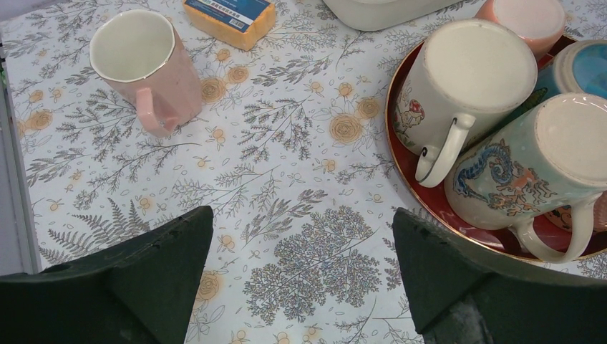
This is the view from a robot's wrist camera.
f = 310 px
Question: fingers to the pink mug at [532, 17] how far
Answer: 33.8 cm

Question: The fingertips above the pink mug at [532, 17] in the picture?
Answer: no

